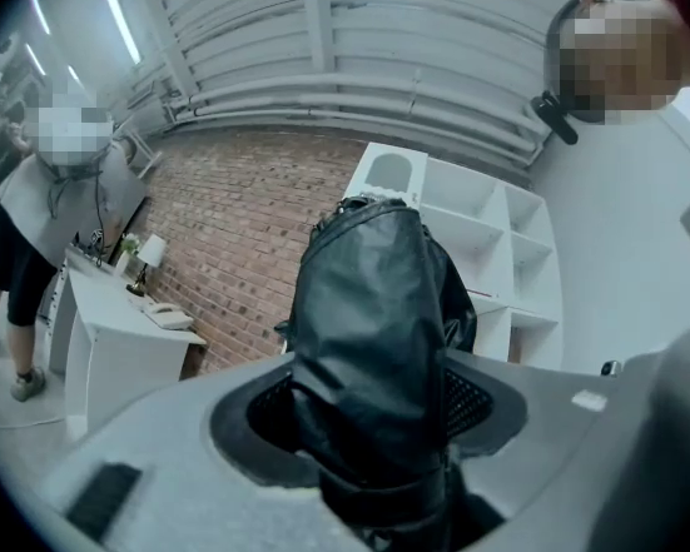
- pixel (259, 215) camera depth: 1126 millimeters
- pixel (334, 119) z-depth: 1347 millimeters
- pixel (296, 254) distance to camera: 1019 millimeters
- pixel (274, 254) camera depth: 1032 millimeters
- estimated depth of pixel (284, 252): 1031 millimeters
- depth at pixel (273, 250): 1040 millimeters
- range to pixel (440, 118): 962 millimeters
